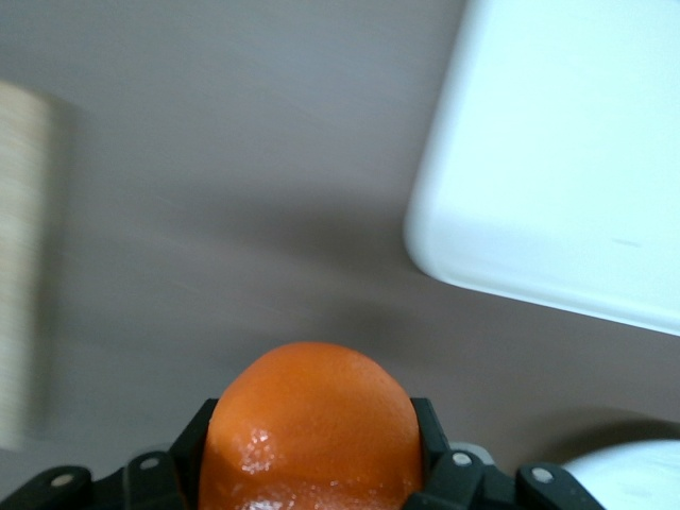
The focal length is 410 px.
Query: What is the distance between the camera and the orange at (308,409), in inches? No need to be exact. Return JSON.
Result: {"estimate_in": 5}
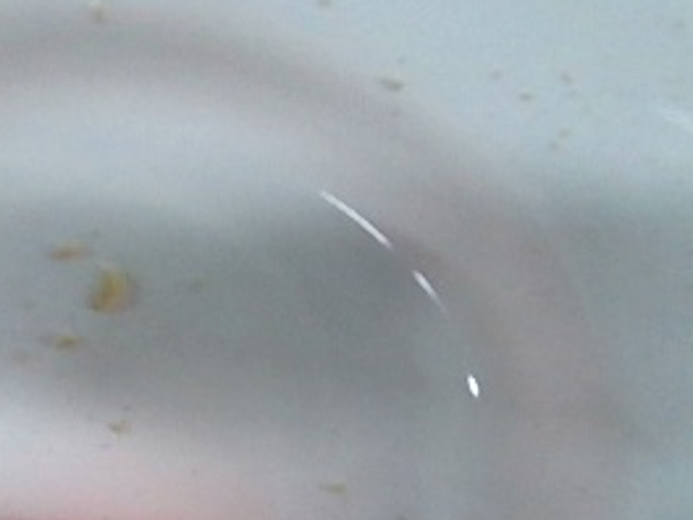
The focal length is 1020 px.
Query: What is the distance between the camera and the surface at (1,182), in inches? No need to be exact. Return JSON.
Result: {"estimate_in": 5}
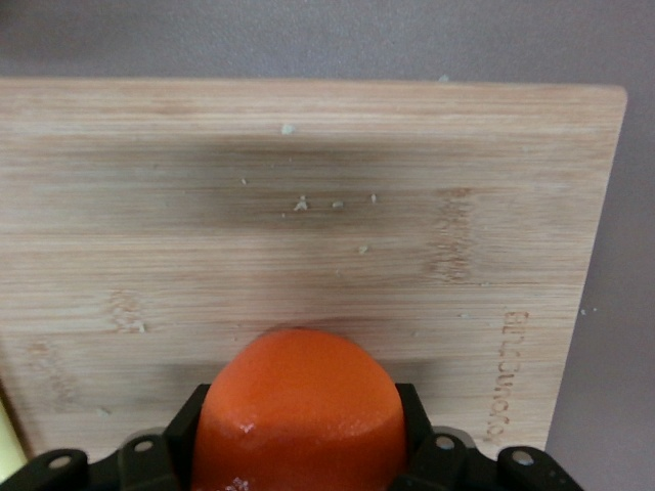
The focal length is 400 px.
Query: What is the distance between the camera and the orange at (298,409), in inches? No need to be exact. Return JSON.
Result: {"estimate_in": 4}
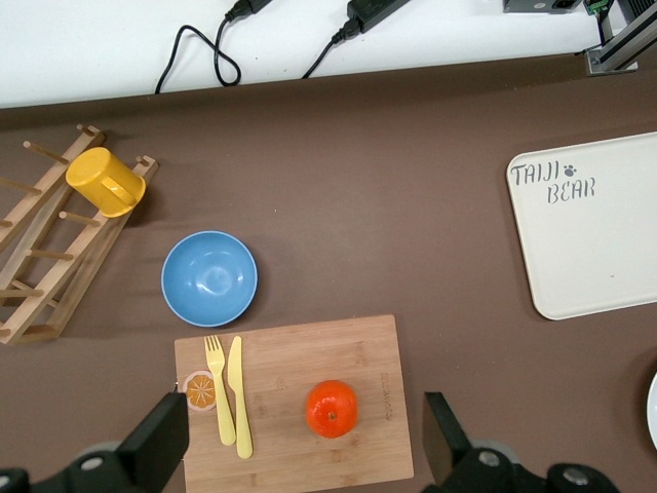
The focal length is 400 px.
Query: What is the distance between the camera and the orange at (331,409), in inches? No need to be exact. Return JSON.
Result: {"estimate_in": 21}
